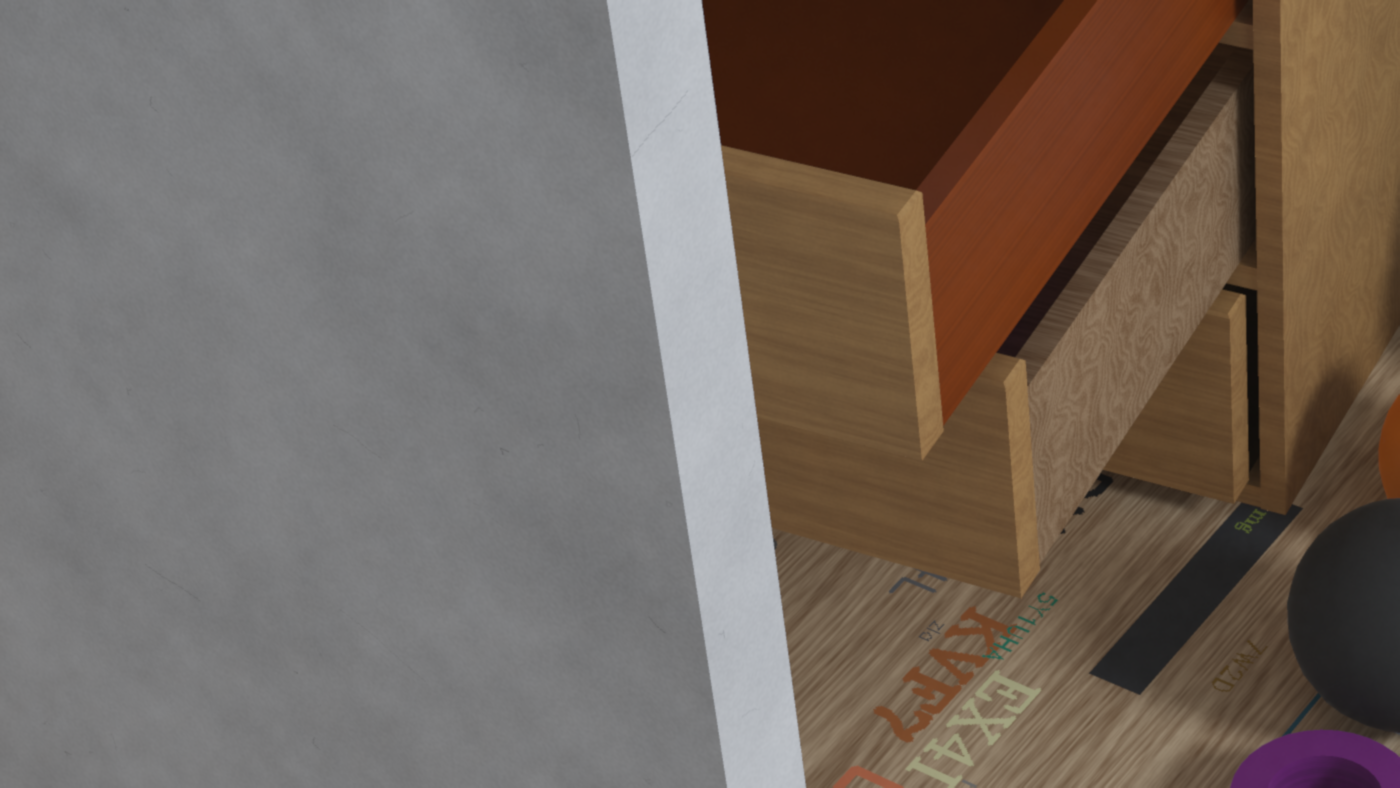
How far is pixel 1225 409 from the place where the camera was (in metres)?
1.08

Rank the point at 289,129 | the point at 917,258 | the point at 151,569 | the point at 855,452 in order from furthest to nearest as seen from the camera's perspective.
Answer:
the point at 855,452
the point at 917,258
the point at 151,569
the point at 289,129

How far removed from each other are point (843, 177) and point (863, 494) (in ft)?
0.47

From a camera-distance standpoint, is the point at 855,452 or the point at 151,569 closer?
the point at 151,569

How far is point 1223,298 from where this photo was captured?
41.71 inches

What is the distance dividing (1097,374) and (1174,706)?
0.424ft

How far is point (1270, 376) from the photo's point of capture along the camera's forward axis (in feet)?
3.53

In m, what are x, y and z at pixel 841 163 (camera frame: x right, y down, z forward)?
(0.038, -0.062, 0.964)

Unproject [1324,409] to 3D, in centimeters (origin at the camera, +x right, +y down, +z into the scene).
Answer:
(19.5, 0.5, 111.8)

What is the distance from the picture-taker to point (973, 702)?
41.76 inches

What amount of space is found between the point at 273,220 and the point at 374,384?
33 millimetres

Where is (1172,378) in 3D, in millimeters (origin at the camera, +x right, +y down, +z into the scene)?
(142, -5, 1079)

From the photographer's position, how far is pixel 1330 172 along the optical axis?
1.06m

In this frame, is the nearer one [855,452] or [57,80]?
[57,80]

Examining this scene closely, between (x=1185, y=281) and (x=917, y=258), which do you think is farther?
(x=1185, y=281)

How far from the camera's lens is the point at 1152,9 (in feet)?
3.09

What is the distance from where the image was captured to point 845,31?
101.3 cm

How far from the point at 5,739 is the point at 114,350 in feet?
0.53

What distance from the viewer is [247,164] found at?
1.937 feet

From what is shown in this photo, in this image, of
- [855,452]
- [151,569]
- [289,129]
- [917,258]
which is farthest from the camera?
[855,452]

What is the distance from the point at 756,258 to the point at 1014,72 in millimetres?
86

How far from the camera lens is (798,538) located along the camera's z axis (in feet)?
3.69

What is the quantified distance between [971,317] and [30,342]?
28.4 cm
